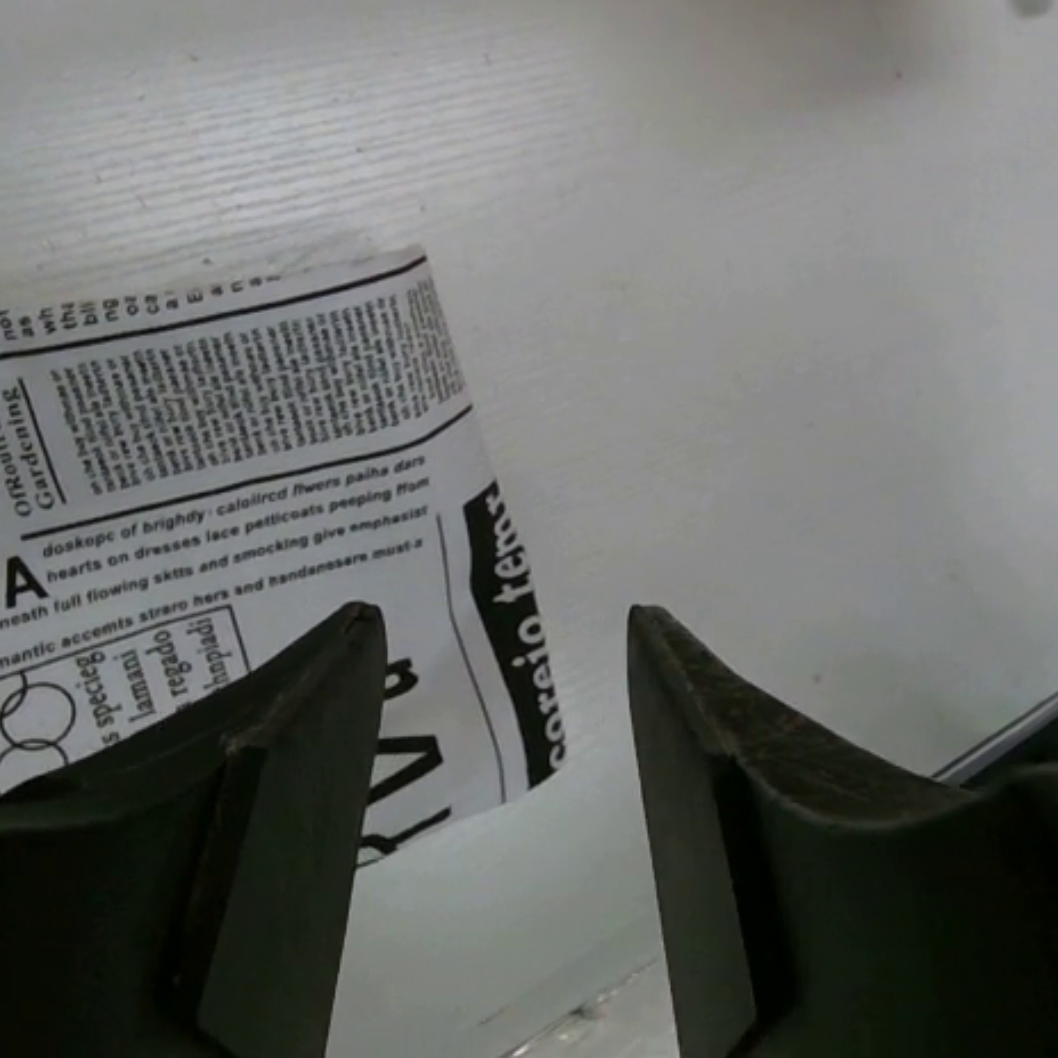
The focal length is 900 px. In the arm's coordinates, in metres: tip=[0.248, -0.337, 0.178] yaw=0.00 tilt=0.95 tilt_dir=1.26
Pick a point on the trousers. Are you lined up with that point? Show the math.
Trousers: pixel (213, 466)
Going straight down, the gripper lands at: (340, 572)
Gap right in the picture ≈ -0.039 m
Gap up in the picture ≈ 0.033 m
Picture right, in the arm's axes = (cos(yaw), sin(yaw)) = (cos(0.00), sin(0.00)) = (1.000, 0.000)
Picture up, in the arm's axes = (-sin(yaw), cos(yaw)) = (0.000, 1.000)
Move = gap right × picture right + gap up × picture up = -0.039 × (1.000, 0.000) + 0.033 × (0.000, 1.000) = (-0.039, 0.033) m
Target = tip + move = (0.248, -0.337) + (-0.039, 0.033) = (0.209, -0.304) m
Length of the move = √((-0.039)² + 0.033²) = 0.051 m
Lined up (within 0.02 m)? 0.051 ≥ 0.02, so no
